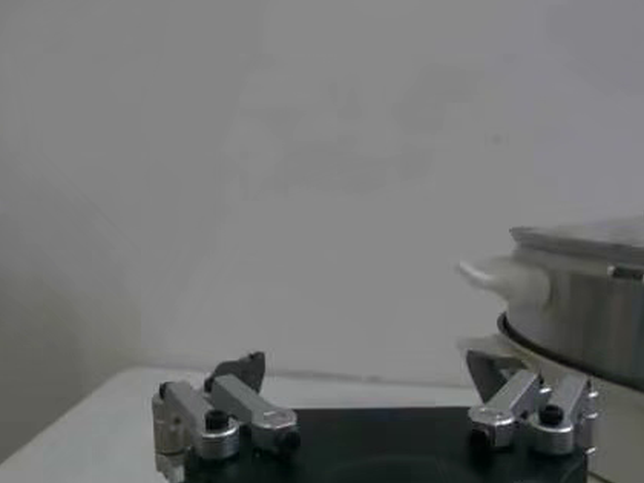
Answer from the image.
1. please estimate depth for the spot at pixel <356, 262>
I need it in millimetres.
647 millimeters
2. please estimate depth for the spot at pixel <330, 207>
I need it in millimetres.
641 millimeters
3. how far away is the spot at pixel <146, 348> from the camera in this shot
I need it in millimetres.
665 millimeters
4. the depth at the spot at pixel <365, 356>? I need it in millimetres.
659 millimeters
